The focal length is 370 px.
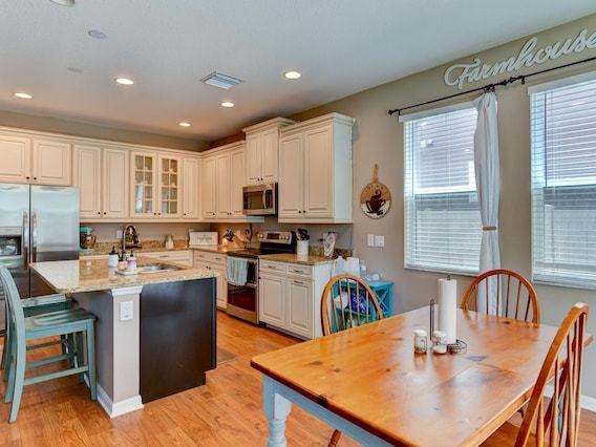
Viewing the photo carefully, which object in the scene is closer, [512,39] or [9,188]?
[512,39]

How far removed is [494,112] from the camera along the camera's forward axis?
2874 millimetres

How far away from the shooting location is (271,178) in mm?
4661

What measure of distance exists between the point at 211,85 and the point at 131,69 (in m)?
0.75

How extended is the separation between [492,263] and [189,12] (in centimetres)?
285

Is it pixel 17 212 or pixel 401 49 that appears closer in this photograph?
pixel 401 49

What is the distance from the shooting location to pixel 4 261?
13.2 feet

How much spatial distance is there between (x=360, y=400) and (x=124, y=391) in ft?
6.62

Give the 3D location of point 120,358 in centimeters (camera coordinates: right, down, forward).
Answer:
(-118, 90, 245)

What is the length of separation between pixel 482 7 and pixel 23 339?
12.0 ft

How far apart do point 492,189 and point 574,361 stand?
1.93 metres

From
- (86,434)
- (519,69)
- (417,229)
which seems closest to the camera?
(86,434)

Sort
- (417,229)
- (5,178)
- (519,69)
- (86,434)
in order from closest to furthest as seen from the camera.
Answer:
(86,434) → (519,69) → (417,229) → (5,178)

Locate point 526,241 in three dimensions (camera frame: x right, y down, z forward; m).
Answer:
(1.73, 0.14, 2.76)

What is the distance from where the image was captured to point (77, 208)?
4481 mm

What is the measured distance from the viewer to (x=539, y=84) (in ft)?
8.77

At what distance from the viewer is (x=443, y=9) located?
2.41 m

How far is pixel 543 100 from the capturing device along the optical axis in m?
2.69

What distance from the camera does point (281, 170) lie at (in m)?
4.51

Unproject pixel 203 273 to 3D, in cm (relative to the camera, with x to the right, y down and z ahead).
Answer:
(-72, 38, 280)

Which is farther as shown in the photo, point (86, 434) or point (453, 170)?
point (453, 170)

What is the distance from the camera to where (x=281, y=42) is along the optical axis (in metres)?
2.87

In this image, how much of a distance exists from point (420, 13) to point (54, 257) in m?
4.50
